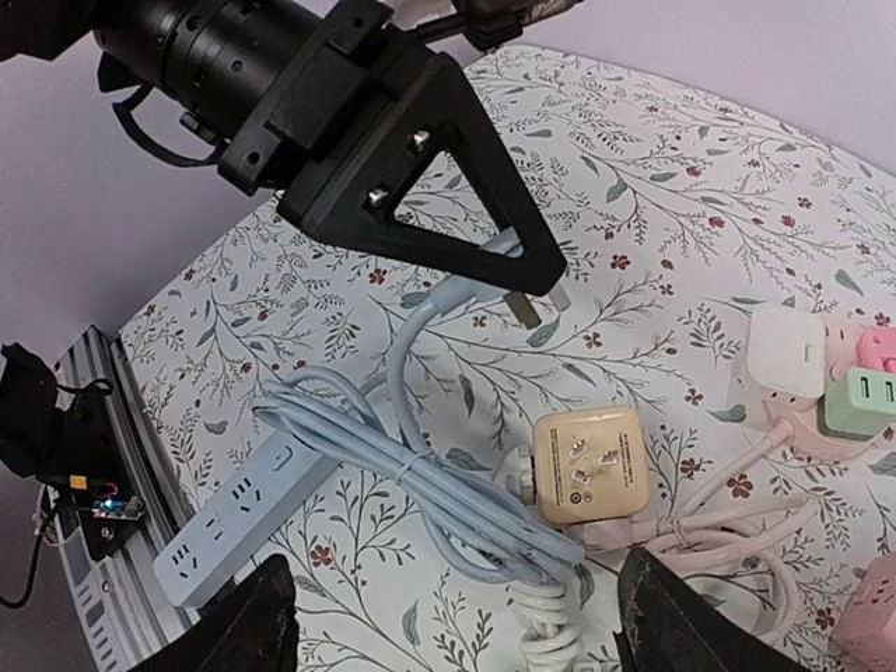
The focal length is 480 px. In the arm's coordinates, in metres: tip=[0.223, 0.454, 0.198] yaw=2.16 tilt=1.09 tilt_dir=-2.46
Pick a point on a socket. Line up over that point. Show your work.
Socket: pixel (277, 476)
Where the gripper would land: (513, 617)
Gap right in the image ≈ -0.152 m
Gap up in the image ≈ 0.092 m
Image right, in the arm's axes = (cos(yaw), sin(yaw)) = (cos(2.16), sin(2.16)) = (-0.556, 0.831)
Image up, in the arm's axes = (-sin(yaw), cos(yaw)) = (-0.831, -0.556)
Move = gap right × image right + gap up × image up = -0.152 × (-0.556, 0.831) + 0.092 × (-0.831, -0.556) = (0.008, -0.177) m
Goal = tip + move = (0.223, 0.454) + (0.008, -0.177) = (0.231, 0.277) m
Length of the move = √(0.008² + (-0.177)²) = 0.177 m
Lined up already (within 0.02 m)? 0.177 ≥ 0.02, so no
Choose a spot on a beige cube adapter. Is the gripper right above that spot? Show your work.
Beige cube adapter: pixel (590, 454)
Where the gripper would land: (513, 617)
Gap right in the image ≈ 0.048 m
Gap up in the image ≈ 0.074 m
Image right, in the arm's axes = (cos(yaw), sin(yaw)) = (cos(2.16), sin(2.16)) = (-0.556, 0.831)
Image up, in the arm's axes = (-sin(yaw), cos(yaw)) = (-0.831, -0.556)
Move = gap right × image right + gap up × image up = 0.048 × (-0.556, 0.831) + 0.074 × (-0.831, -0.556) = (-0.088, -0.001) m
Goal = tip + move = (0.223, 0.454) + (-0.088, -0.001) = (0.135, 0.453) m
Length of the move = √((-0.088)² + (-0.001)²) = 0.088 m
Lined up (within 0.02 m)? 0.088 ≥ 0.02, so no
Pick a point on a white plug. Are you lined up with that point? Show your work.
White plug: pixel (781, 371)
Where the gripper would land: (513, 617)
Gap right in the image ≈ 0.176 m
Gap up in the image ≈ 0.109 m
Image right, in the arm's axes = (cos(yaw), sin(yaw)) = (cos(2.16), sin(2.16)) = (-0.556, 0.831)
Image up, in the arm's axes = (-sin(yaw), cos(yaw)) = (-0.831, -0.556)
Move = gap right × image right + gap up × image up = 0.176 × (-0.556, 0.831) + 0.109 × (-0.831, -0.556) = (-0.188, 0.086) m
Goal = tip + move = (0.223, 0.454) + (-0.188, 0.086) = (0.035, 0.540) m
Length of the move = √((-0.188)² + 0.086²) = 0.207 m
Lined up (within 0.02 m)? 0.207 ≥ 0.02, so no
